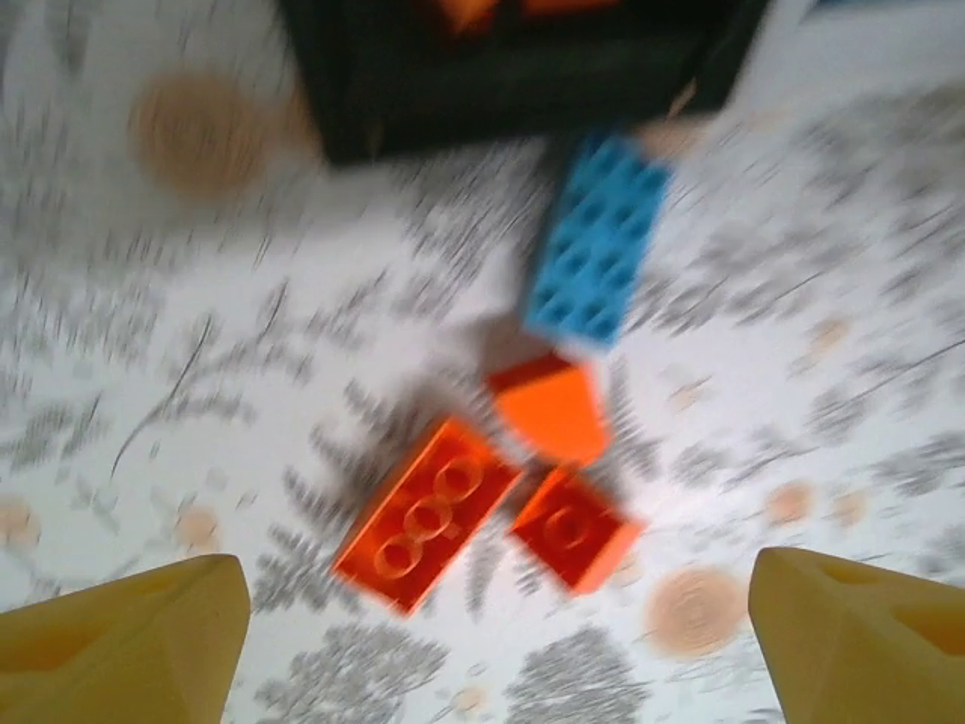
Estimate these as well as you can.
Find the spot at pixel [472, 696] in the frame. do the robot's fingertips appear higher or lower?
higher
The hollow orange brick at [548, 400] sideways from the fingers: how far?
0.6 inches right
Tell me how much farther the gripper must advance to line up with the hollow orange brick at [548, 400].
3.5 inches
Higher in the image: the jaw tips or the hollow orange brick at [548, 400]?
the hollow orange brick at [548, 400]
